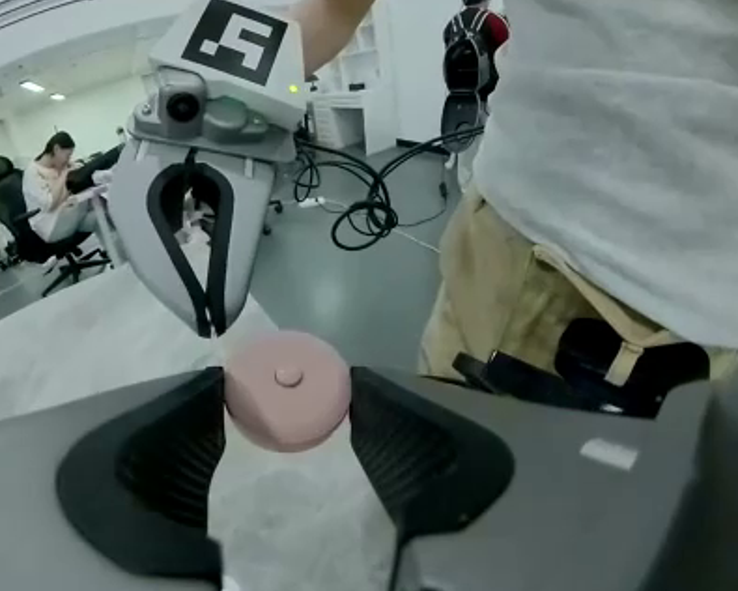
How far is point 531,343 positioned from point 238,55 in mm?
275

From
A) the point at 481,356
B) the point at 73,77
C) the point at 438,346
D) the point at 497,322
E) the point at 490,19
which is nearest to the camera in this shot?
the point at 497,322

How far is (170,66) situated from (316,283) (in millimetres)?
1487

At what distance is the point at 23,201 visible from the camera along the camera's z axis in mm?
811

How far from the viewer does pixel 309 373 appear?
107 mm

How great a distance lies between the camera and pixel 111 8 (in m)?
1.285

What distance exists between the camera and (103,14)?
1.263m

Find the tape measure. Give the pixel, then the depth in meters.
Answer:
[286,386], 0.102 meters

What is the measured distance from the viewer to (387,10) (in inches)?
91.08

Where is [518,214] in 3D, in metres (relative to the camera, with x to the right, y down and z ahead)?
(0.109, -0.053, 0.196)

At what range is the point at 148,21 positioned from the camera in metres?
1.745

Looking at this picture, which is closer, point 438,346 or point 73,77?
point 438,346

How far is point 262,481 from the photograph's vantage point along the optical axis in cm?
24.5

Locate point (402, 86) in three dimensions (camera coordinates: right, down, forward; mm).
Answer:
(551, -2447, 2897)

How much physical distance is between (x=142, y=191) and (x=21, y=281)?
3.283 metres

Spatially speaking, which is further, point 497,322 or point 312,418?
point 497,322

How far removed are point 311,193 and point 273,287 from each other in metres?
1.245

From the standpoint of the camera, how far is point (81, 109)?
2410mm
